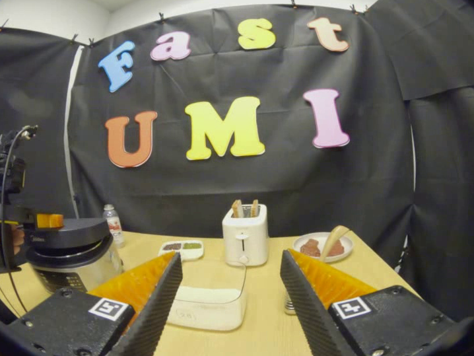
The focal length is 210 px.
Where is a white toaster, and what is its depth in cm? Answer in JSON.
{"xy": [243, 230], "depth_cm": 56.0}
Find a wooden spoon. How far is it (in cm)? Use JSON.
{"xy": [340, 230], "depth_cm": 37.6}
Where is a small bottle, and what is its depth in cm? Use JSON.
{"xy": [111, 217], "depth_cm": 68.6}
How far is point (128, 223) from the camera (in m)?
0.92
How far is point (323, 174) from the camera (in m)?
0.83
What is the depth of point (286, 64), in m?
0.88
